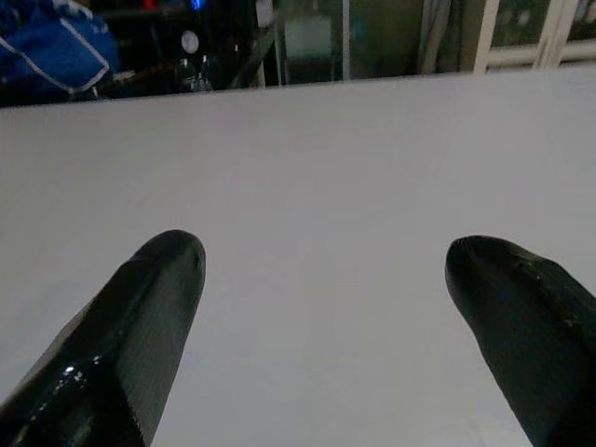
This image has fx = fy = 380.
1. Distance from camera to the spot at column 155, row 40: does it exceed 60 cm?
yes
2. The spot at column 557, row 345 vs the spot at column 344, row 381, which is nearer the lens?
The spot at column 557, row 345.
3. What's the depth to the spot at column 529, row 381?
The camera is 7.5 cm from the spot at column 529, row 381.
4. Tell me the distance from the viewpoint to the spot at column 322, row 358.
I'd say 18.7 cm.
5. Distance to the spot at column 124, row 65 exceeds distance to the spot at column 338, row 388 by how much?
Close to 85.4 cm.
